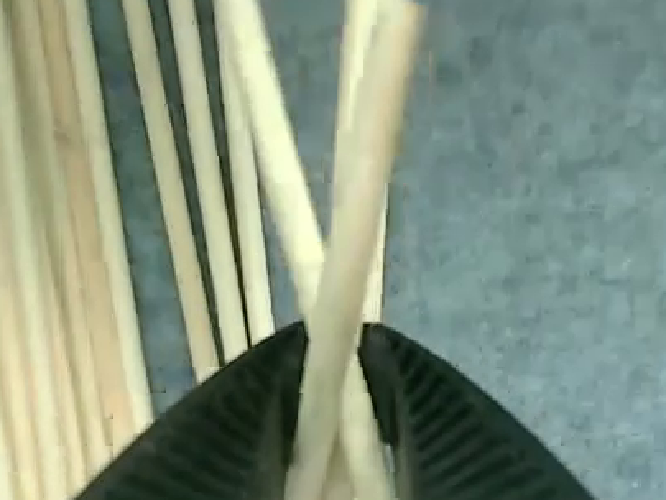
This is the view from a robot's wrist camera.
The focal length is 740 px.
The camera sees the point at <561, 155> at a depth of 185 mm.
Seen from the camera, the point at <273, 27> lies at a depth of 184 mm.
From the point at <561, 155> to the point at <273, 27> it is 80 mm.
